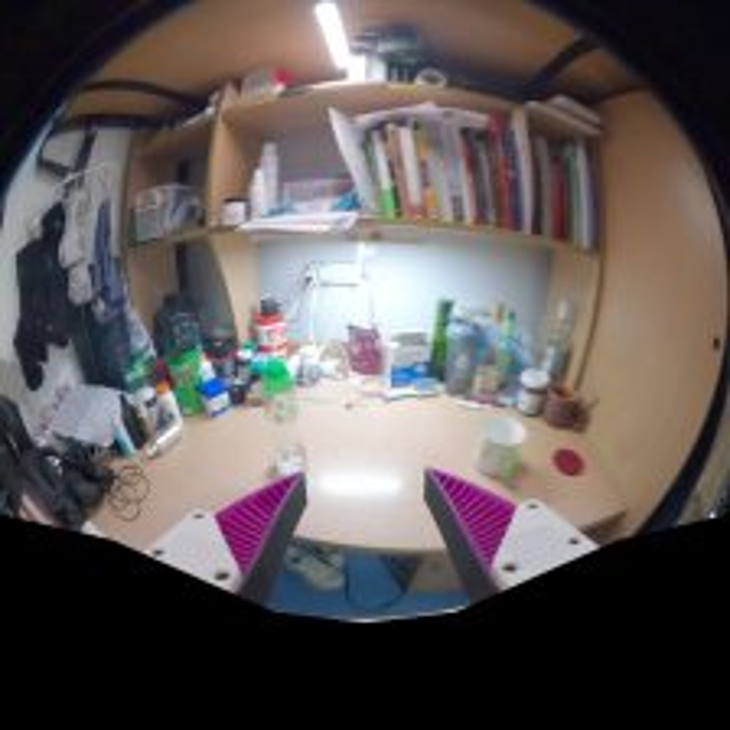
<question>What's the distance from my viewpoint to the spot at pixel (334, 206)? Measure in cm. Just the number.</question>
<answer>60.7</answer>
<question>What's the distance from my viewpoint to the spot at pixel (415, 275)? Measure in cm. Just the number.</question>
<answer>94.5</answer>
<question>What's the distance from my viewpoint to the spot at pixel (418, 340)? Measure in cm. Just the number.</question>
<answer>80.0</answer>
<question>What's the distance from my viewpoint to the spot at pixel (415, 148)? Measure in cm. Just the number.</question>
<answer>48.8</answer>
<question>What's the distance from my viewpoint to the spot at pixel (552, 516)? Measure in cm. Just the number.</question>
<answer>8.0</answer>
<question>What's the distance from my viewpoint to the spot at pixel (392, 441)? Measure in cm. Just the number.</question>
<answer>61.3</answer>
<question>does the spot at pixel (516, 412) exceed 40 centimetres in distance from the camera
(yes/no)</question>
<answer>yes</answer>
